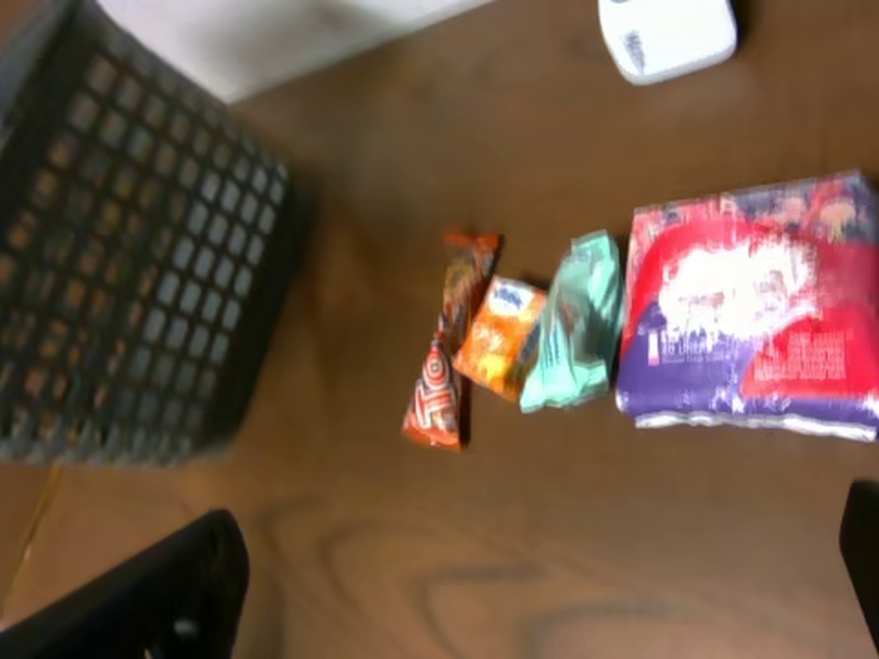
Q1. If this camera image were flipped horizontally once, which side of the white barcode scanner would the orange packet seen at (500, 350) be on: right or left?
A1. right

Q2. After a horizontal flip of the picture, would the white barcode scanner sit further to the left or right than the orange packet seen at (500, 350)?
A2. left

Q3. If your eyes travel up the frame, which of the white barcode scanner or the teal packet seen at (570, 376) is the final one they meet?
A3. the white barcode scanner

